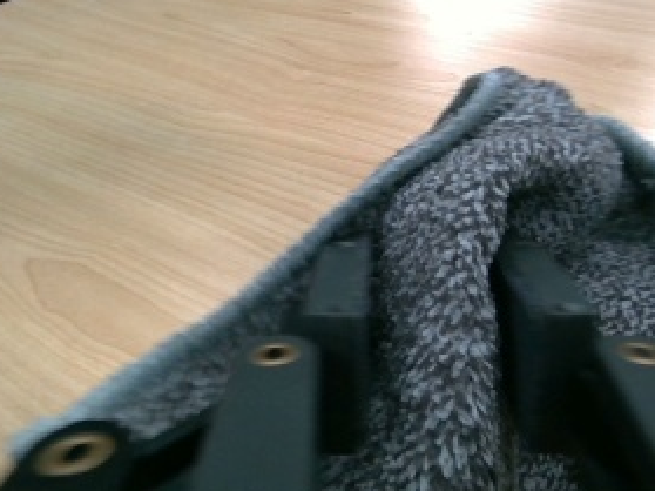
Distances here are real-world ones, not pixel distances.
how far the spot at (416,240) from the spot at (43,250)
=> 0.198 metres
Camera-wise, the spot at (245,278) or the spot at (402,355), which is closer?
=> the spot at (402,355)
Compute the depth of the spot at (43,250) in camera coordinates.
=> 0.235 metres
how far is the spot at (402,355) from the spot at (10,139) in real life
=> 0.301 metres
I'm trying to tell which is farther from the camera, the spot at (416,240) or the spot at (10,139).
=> the spot at (10,139)
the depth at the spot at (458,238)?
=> 0.089 metres
